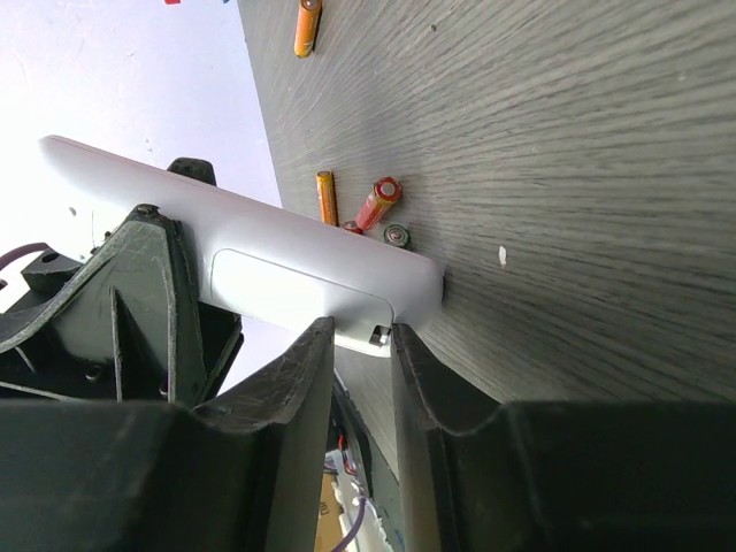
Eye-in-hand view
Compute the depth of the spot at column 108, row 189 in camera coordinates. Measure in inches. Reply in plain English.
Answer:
The distance from the camera to the spot at column 108, row 189 is 5.4 inches.
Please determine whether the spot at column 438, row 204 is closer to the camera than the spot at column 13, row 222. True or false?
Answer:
true
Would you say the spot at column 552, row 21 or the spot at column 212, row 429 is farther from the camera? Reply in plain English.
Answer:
Of the spot at column 552, row 21 and the spot at column 212, row 429, the one farther from the camera is the spot at column 552, row 21.
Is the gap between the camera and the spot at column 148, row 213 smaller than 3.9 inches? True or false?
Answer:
false
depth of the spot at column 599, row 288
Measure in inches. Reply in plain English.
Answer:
Seen from the camera, the spot at column 599, row 288 lies at a depth of 3.3 inches.
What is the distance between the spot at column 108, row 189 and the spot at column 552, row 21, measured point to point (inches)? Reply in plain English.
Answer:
Taking depth into account, the spot at column 108, row 189 and the spot at column 552, row 21 are 5.0 inches apart.
